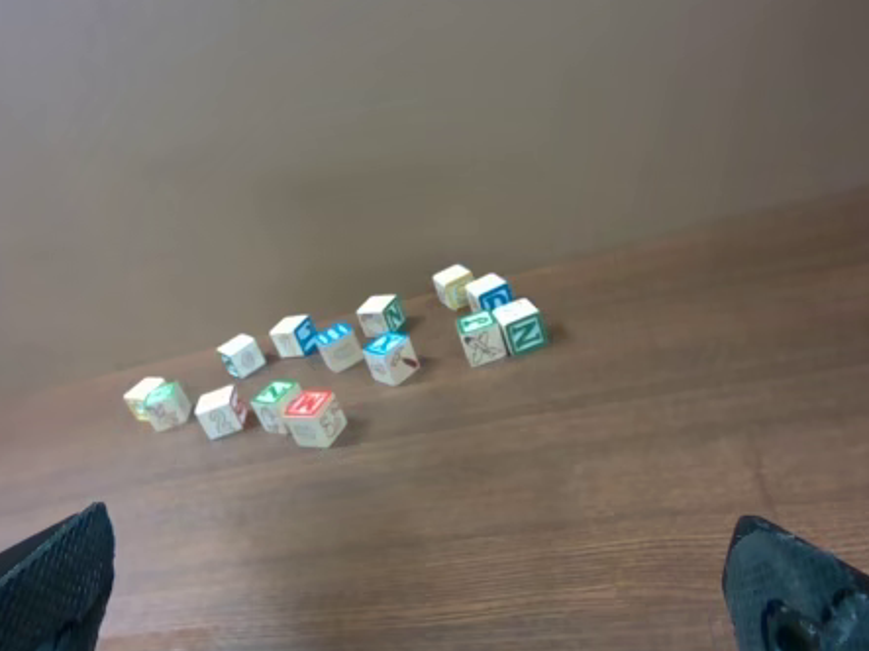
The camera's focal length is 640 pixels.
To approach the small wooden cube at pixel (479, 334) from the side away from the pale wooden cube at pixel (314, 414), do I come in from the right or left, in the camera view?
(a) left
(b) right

(b)

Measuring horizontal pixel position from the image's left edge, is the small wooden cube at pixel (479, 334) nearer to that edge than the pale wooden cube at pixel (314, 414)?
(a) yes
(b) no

(b)

